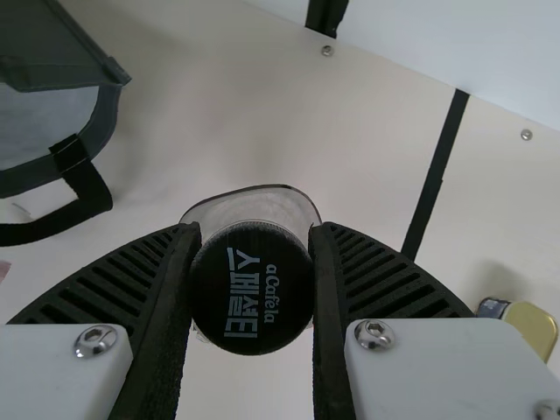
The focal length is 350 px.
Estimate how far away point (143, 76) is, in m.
0.39
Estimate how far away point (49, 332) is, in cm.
6.4
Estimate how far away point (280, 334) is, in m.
0.10
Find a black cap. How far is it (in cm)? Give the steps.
Position in the image: (251, 273)
Opposite edges: (252, 221), (252, 354)
Size in the image = 354 - 221 = 133 px
Actual size ≈ 3.9 cm
Depth = focal length · actual size / size in the image = 350 · 3.9 / 133 = 10.3 cm
